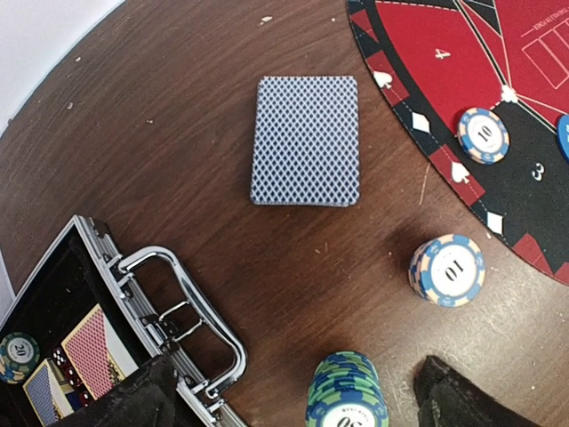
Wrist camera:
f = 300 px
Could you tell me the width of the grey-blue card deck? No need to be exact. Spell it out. Six centimetres
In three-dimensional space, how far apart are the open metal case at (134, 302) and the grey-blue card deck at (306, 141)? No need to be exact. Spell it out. Fifteen centimetres
